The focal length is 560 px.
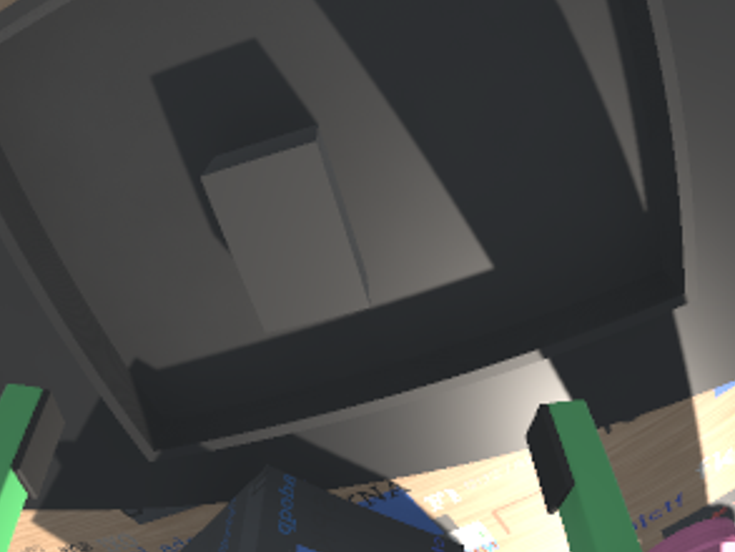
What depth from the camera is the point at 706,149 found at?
0.192 m

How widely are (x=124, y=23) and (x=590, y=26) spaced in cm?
15.6

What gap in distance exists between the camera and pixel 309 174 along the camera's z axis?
165 millimetres

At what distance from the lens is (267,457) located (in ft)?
0.844

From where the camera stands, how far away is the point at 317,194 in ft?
0.553

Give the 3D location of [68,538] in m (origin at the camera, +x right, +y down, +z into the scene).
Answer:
(-0.185, 0.173, 0.298)

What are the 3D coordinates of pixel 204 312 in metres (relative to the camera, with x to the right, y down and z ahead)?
(-0.063, 0.015, 0.213)

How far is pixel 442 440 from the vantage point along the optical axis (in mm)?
256

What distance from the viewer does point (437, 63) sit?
0.562ft

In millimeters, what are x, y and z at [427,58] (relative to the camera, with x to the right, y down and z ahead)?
(20, -69, 170)

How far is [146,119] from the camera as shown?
0.175m

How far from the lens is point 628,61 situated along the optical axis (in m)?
0.172

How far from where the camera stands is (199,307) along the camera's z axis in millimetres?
212
